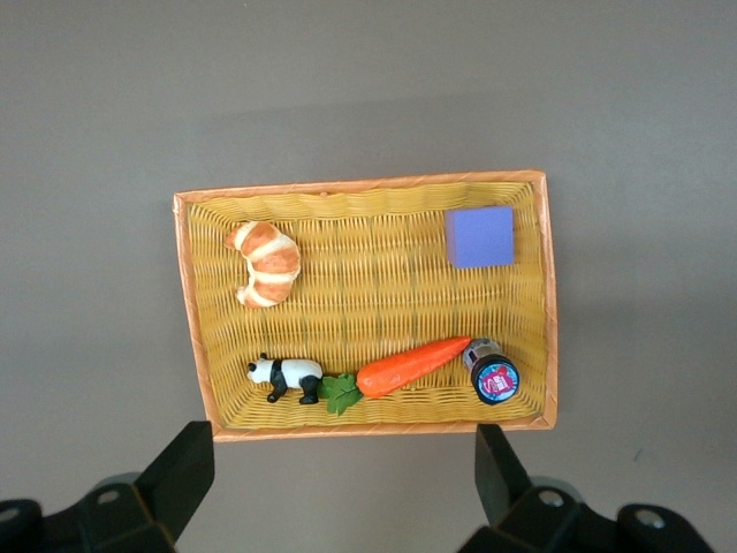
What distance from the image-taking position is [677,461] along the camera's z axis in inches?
22.28

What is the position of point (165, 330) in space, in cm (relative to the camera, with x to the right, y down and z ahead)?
(-26.0, 6.1, 55.9)

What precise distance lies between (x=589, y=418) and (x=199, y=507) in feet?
1.716

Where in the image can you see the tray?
(214, 305)

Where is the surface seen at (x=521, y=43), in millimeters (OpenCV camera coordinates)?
(168, -269, 501)

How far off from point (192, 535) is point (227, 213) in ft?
1.437

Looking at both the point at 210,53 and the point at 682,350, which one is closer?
the point at 210,53

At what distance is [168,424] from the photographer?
0.577 meters

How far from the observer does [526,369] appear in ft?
1.694

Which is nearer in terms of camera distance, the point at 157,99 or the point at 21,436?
the point at 157,99

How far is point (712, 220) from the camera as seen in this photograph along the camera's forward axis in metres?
0.522

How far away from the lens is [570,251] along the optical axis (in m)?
0.532

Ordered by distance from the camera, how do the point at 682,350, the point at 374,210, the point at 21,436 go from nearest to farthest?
the point at 374,210
the point at 682,350
the point at 21,436

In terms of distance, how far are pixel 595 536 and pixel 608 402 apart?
1.740 ft

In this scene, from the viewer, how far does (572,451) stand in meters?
0.568

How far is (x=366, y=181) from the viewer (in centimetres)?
46.6

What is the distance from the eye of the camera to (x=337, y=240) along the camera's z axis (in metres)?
0.533

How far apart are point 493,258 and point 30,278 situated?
563 millimetres
